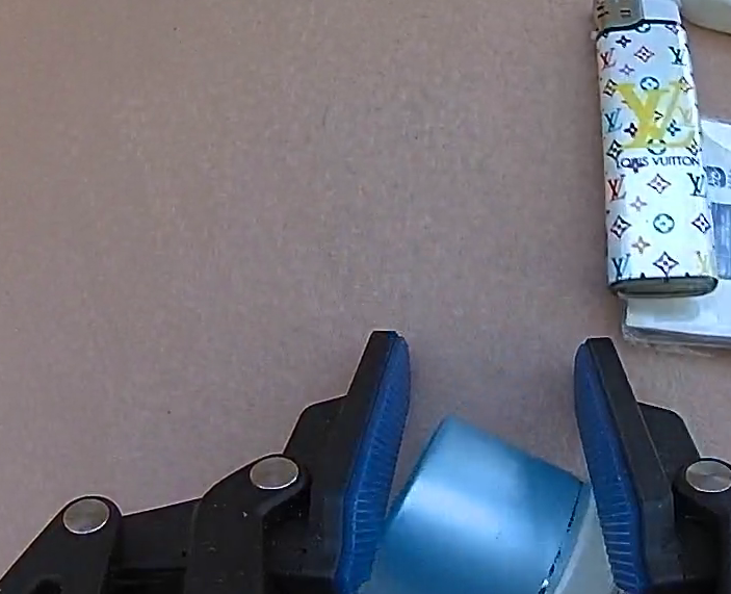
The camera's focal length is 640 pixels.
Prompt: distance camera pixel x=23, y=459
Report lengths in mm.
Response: 134 millimetres

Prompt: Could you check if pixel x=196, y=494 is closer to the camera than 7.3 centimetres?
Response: Nope

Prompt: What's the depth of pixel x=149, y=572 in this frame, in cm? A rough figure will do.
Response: 8 centimetres

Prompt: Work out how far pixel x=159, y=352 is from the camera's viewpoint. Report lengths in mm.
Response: 137 millimetres

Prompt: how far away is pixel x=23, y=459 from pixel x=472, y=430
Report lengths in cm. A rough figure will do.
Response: 10 centimetres

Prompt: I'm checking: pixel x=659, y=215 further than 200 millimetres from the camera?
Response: Nope

